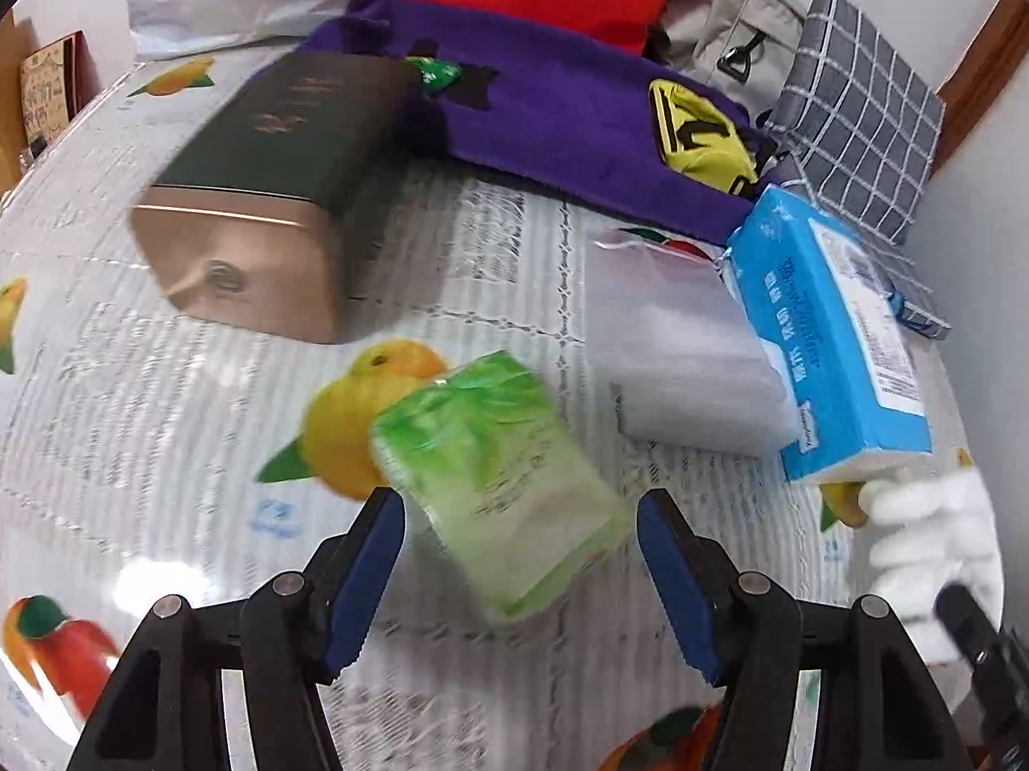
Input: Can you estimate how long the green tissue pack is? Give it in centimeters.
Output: 7.2cm.
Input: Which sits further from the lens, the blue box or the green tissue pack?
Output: The blue box.
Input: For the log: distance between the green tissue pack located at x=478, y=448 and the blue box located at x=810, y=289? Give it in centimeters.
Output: 17.4cm.
